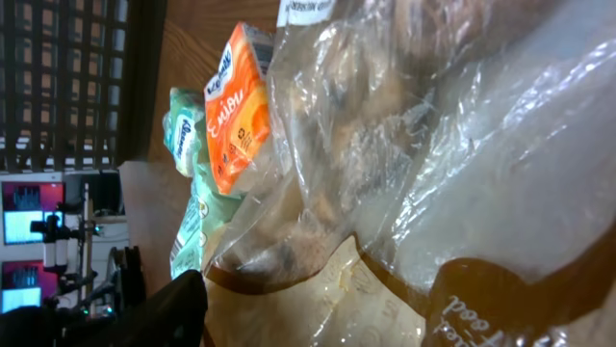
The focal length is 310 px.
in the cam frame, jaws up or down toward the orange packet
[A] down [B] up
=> B
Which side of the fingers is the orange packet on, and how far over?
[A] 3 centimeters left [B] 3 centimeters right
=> A
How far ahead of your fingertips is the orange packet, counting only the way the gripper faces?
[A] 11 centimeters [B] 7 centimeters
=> B
